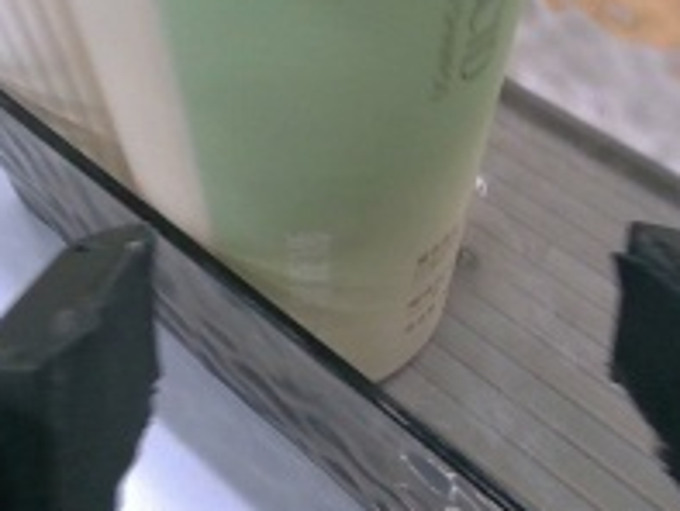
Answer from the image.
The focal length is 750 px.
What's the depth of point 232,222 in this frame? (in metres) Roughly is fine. 0.14m, roughly.
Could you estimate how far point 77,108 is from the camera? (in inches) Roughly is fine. Roughly 7in from the viewpoint.
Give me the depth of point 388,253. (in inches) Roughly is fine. Looks like 6in.
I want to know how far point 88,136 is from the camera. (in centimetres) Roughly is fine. It's roughly 18cm from the lens.
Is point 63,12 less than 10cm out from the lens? no
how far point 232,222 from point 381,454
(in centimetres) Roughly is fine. About 5cm.
